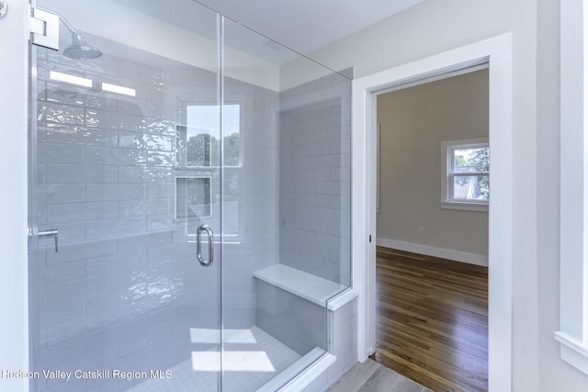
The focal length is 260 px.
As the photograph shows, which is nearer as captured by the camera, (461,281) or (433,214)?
(461,281)

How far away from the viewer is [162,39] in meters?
1.88

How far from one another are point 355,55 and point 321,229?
149 cm

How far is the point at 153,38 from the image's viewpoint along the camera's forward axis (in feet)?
6.01

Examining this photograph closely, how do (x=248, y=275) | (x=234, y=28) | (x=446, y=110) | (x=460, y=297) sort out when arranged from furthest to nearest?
(x=446, y=110)
(x=460, y=297)
(x=248, y=275)
(x=234, y=28)

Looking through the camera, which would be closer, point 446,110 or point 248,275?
point 248,275

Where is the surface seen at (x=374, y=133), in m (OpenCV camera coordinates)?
(0.64, -0.50, 2.05)

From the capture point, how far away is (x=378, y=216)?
17.0 feet

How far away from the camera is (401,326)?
241 cm

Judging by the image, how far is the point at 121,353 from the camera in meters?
1.70

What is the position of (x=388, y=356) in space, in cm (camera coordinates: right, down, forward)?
(75, 127, 204)

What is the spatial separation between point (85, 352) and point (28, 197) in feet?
4.14

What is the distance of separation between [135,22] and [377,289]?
3474 mm

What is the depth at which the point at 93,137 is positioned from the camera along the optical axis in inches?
62.7

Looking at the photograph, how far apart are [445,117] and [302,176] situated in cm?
317

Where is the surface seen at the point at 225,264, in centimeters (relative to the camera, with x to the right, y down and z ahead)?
(-59, 59, 222)

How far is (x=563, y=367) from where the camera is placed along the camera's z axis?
117 cm

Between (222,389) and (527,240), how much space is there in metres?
2.00

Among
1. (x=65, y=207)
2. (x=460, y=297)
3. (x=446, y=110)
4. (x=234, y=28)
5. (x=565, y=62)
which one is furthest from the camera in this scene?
(x=446, y=110)

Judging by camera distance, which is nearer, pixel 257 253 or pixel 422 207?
pixel 257 253

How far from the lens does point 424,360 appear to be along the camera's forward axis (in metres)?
1.97

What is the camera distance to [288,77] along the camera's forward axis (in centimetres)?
254

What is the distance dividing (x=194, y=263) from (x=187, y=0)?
187 centimetres
